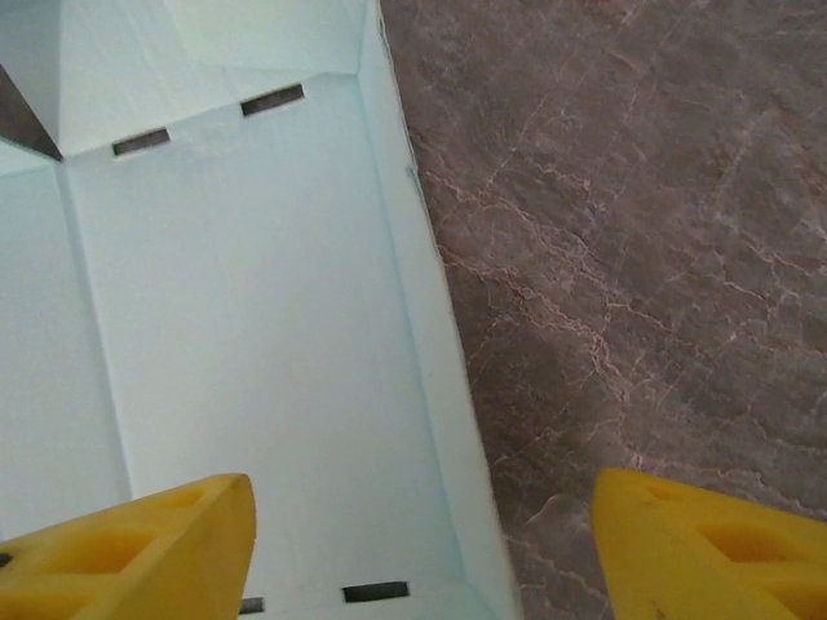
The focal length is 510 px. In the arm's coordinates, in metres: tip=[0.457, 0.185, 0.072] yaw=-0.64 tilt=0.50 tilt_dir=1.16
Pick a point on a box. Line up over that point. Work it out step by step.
Box: pixel (225, 293)
Where the gripper would land: (443, 434)
Gap right in the picture ≈ -0.067 m
Gap up in the picture ≈ 0.041 m
Picture right, in the arm's axes = (cos(yaw), sin(yaw)) = (cos(-0.64), sin(-0.64)) = (0.802, -0.597)
Picture up, in the arm's axes = (-sin(yaw), cos(yaw)) = (0.597, 0.802)
Move = gap right × picture right + gap up × picture up = -0.067 × (0.802, -0.597) + 0.041 × (0.597, 0.802) = (-0.029, 0.073) m
Target = tip + move = (0.457, 0.185) + (-0.029, 0.073) = (0.428, 0.258) m
Distance to move = √((-0.029)² + 0.073²) = 0.079 m
Lined up before the move (within 0.02 m)? 0.079 ≥ 0.02, so no
